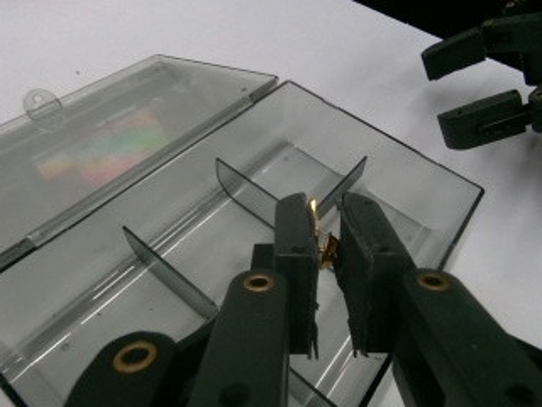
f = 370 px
how far behind the surface at x=422, y=197, depth-wise, is the surface at x=105, y=34? Give it in mm. Answer in JSON.
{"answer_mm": 105}
What depth does the camera see the surface at x=173, y=97 at? Give it in mm. Answer in JSON.
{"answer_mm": 264}
the depth at the divider at x=254, y=190? Give it in mm. Answer in JSON.
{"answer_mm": 191}
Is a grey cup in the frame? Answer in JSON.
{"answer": false}
